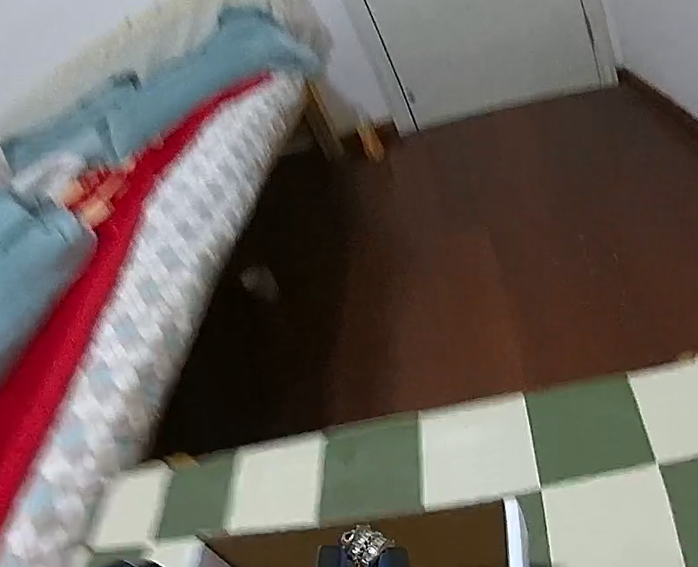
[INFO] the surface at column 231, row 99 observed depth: 1.582 m
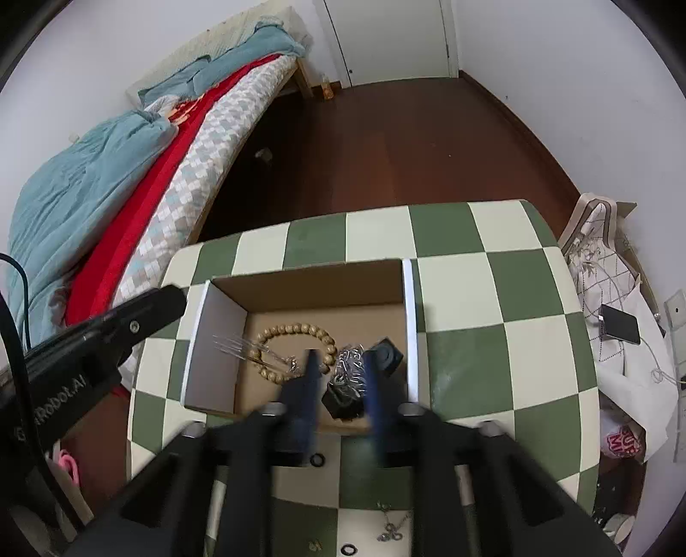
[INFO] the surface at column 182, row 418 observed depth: 0.245 m
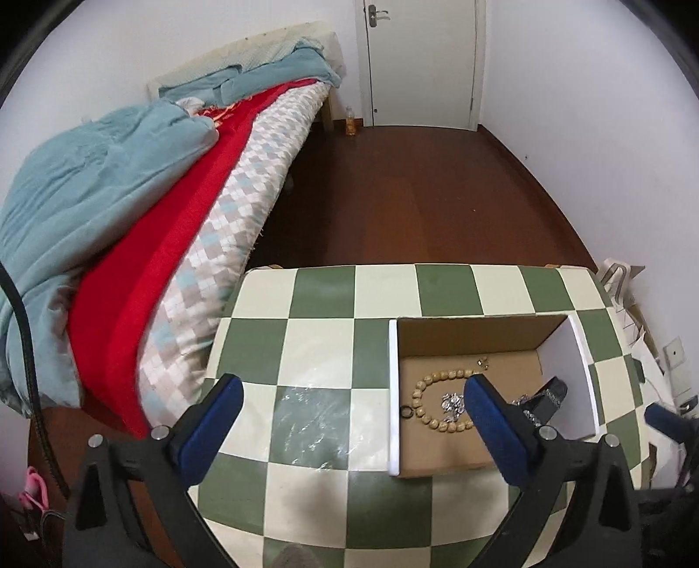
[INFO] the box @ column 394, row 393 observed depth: 0.177 m
